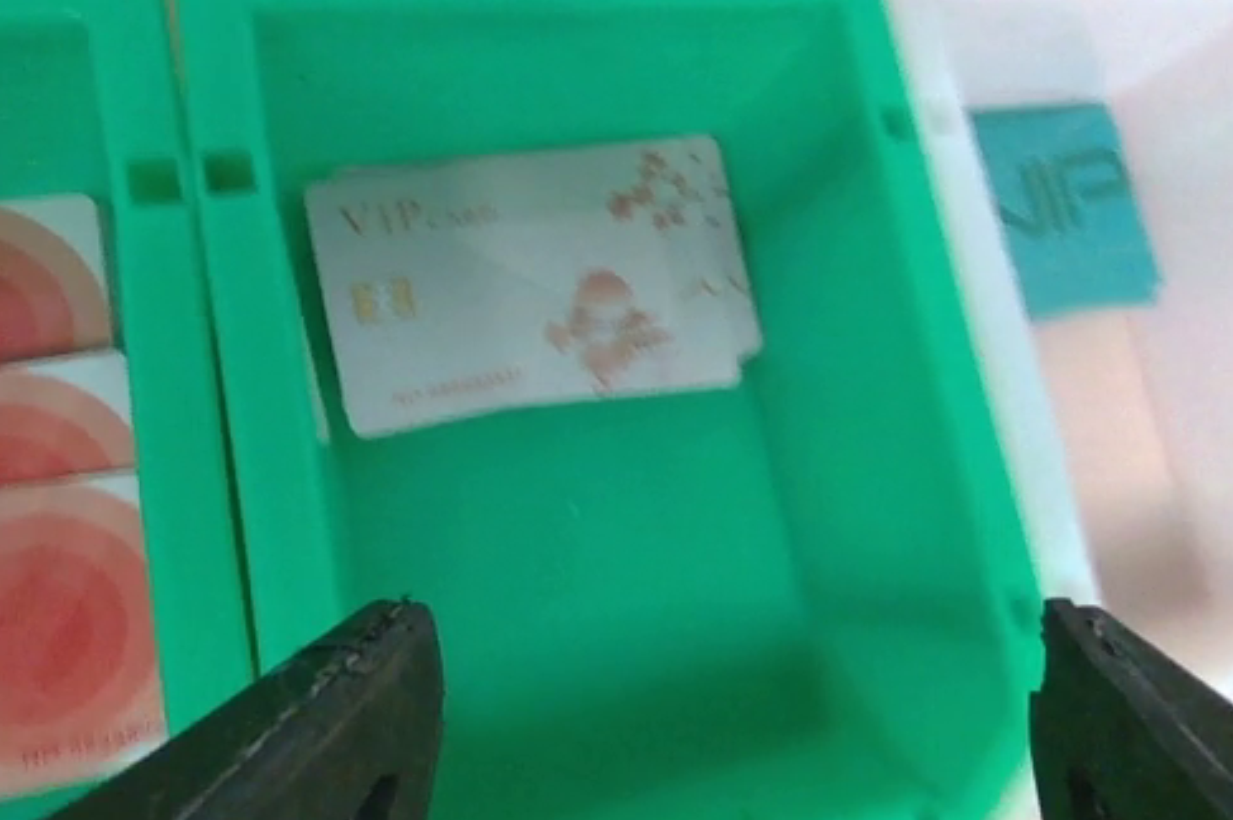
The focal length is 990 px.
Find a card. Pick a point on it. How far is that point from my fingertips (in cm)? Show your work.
Where the fingertips would meet: pixel (735, 660), depth ≈ 9.5 cm
Card: pixel (13, 267), depth ≈ 18.6 cm
Ahead = object depth − fingertip depth = 18.6 − 9.5 = 9.1 cm
Right of the fingertips ≈ -13.6 cm
Down from the fingertips ≈ -4.2 cm
Straight-line distance = √(ahead² + right² + down²) = √(9.1² + (-13.6)² + (-4.2)²) = 16.9 cm
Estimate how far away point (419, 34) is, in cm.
16.3
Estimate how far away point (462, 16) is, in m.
0.160
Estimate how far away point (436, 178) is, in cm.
21.3
